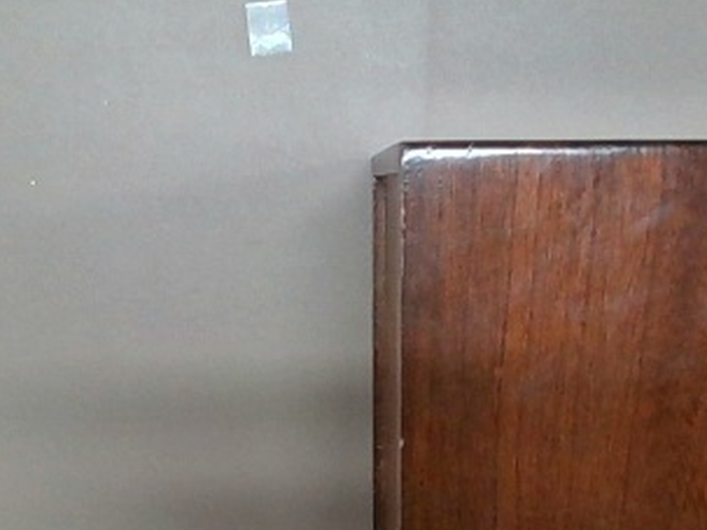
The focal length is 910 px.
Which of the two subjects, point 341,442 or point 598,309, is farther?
point 341,442

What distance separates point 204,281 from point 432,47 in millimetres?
189

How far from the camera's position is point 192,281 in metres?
0.54

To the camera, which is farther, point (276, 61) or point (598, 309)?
point (276, 61)

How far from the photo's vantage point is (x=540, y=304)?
0.34m

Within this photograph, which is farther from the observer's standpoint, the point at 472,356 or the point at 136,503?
the point at 136,503

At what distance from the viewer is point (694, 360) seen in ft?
1.12

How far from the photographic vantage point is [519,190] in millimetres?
332

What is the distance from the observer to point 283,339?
0.54 meters

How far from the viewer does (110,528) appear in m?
0.55

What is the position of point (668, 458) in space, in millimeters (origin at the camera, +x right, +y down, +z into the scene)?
(119, 74, 344)

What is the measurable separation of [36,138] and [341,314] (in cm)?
20.6

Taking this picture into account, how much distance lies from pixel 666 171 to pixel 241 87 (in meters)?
0.27

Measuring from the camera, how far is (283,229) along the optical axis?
536mm

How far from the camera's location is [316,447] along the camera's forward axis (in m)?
0.55

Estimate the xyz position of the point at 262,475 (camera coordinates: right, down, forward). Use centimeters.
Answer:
(-5.6, 13.0, 54.9)

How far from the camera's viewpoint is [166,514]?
21.63 inches

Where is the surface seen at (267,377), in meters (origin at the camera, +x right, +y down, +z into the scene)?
(-0.053, 0.068, 0.544)

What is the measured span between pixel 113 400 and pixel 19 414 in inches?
2.31

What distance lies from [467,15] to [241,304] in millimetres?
212

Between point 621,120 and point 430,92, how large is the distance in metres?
0.11
